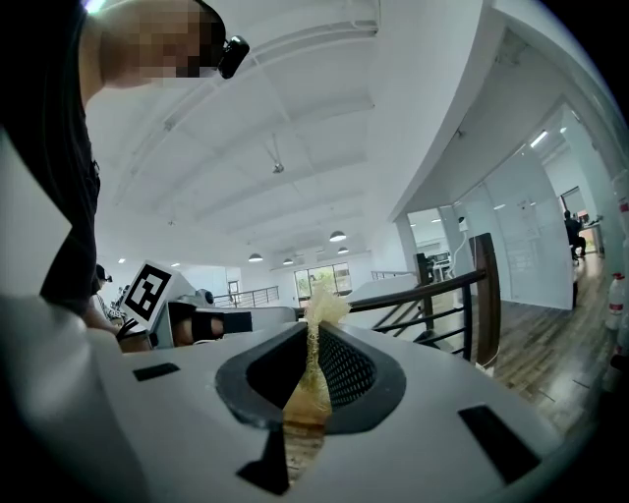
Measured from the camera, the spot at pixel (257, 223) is 544.0 centimeters away.
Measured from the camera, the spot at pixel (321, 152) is 284.6 centimeters away.
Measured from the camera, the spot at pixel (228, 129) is 183.3 centimeters away.
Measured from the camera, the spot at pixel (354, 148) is 279.8 centimeters away.
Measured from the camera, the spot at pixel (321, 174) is 352.3 centimeters away.
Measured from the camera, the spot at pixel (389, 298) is 92.6 centimeters away.
